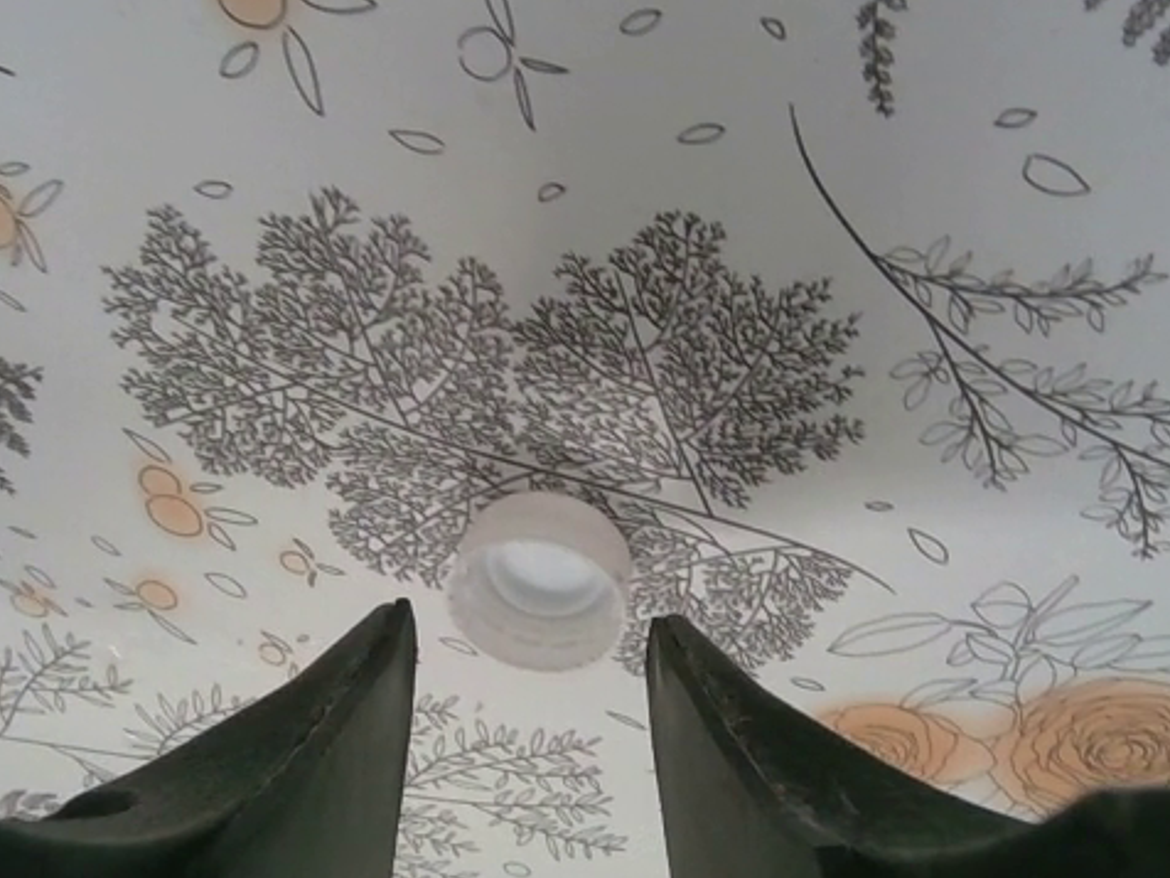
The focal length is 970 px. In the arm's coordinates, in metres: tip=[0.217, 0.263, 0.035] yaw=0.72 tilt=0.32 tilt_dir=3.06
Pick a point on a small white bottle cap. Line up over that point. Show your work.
Small white bottle cap: pixel (539, 581)
Where the gripper would land: (554, 557)
Offset right in the image ~ -0.004 m
Offset up in the image ~ -0.009 m
Image right, in the arm's axes = (cos(yaw), sin(yaw)) = (cos(0.72), sin(0.72)) = (0.752, 0.659)
Image up, in the arm's axes = (-sin(yaw), cos(yaw)) = (-0.659, 0.752)
Move = offset right * image right + offset up * image up = -0.004 * (0.752, 0.659) + (-0.009) * (-0.659, 0.752) = (0.003, -0.009) m
Target = tip + move = (0.217, 0.263) + (0.003, -0.009) = (0.220, 0.254) m
Distance to move = sqrt(0.003**2 + (-0.009)**2) = 0.009 m
Lined up to begin with (within 0.02 m)? 0.009 < 0.02, so yes
